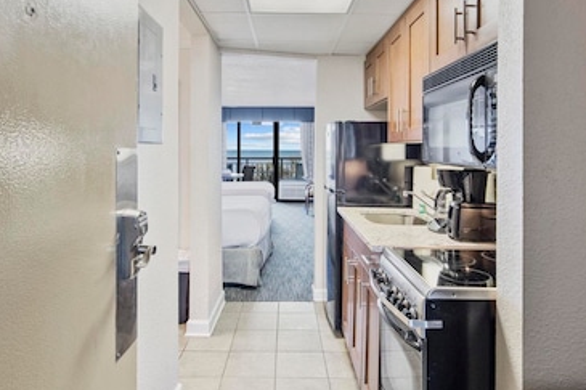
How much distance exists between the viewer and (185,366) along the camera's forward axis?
106 inches

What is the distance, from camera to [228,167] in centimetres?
1038

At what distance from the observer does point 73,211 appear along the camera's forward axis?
0.77 m

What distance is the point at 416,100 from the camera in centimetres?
231

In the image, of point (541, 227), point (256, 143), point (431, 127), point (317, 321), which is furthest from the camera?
point (256, 143)

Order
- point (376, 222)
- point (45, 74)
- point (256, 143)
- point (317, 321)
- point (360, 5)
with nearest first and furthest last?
point (45, 74) < point (360, 5) < point (376, 222) < point (317, 321) < point (256, 143)

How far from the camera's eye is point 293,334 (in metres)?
3.19

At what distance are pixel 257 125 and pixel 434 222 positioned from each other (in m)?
8.69

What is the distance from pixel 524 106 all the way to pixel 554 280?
17.3 inches

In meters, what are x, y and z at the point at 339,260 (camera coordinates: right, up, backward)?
(0.33, -0.46, -3.12)

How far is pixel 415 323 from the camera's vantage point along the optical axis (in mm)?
1362

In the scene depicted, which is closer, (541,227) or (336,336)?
(541,227)

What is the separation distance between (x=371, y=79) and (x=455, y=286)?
239 centimetres

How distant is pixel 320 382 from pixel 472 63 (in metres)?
1.94

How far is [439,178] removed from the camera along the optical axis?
8.39 feet

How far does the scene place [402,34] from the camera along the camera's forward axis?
2483 millimetres

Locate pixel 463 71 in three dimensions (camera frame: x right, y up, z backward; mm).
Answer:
(649, 481, -1596)

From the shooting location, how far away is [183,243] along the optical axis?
13.4ft

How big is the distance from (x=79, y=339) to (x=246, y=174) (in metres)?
9.16

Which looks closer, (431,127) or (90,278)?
(90,278)

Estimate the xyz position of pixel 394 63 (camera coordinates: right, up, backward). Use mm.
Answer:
(654, 870, -2692)

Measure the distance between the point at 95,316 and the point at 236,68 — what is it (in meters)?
4.38

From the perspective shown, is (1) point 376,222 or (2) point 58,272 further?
(1) point 376,222
